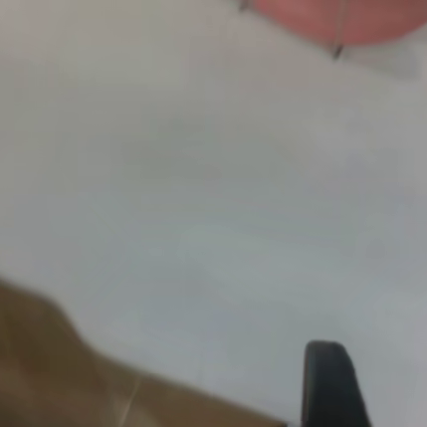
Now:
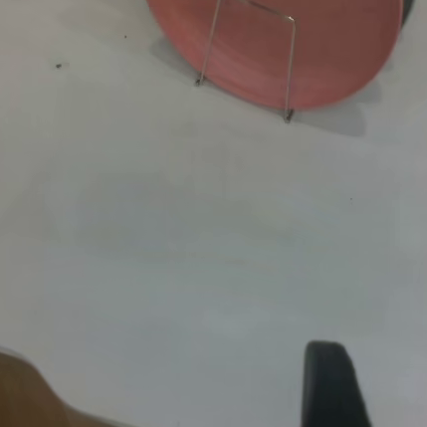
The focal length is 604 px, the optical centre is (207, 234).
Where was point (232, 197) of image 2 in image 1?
[271, 139]
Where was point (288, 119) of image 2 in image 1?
[335, 56]
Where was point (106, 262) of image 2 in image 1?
[138, 201]
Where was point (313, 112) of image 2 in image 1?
[362, 49]
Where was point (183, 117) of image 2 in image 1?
[223, 50]
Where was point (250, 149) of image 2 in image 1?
[293, 87]
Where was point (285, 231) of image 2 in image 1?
[325, 177]
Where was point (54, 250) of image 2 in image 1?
[85, 186]
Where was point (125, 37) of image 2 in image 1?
out of view
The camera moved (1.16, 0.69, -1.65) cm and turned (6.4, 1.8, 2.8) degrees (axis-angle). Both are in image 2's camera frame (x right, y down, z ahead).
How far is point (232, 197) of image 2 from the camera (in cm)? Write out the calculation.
Match in image 1: (271, 139)
Lens distortion: small
Corrected for the turn = (271, 139) rotated by (-6.4, -1.8, -2.8) degrees = (248, 205)
Shift in x = 248 − 232 = 16 px
Pixels from centre = 248 − 207 = 41 px
Depth = (focal length × move right − pixels from centre × move ahead) ÷ shift = (604 × 1.16 − 41 × (-1.65)) ÷ 16 = (700.64 − (-67.65)) ÷ 16 = 768.29 ÷ 16 = 48.0 cm
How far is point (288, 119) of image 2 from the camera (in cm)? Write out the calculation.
Match in image 1: (335, 56)
Lens distortion: small
Corrected for the turn = (335, 56) rotated by (-6.4, -1.8, -2.8) degrees = (305, 123)
Shift in x = 305 − 288 = 17 px
Pixels from centre = 305 − 207 = 98 px
Depth = (focal length × move right − pixels from centre × move ahead) ÷ shift = (604 × 1.16 − 98 × (-1.65)) ÷ 17 = (700.64 − (-161.7)) ÷ 17 = 862.34 ÷ 17 = 50.7 cm
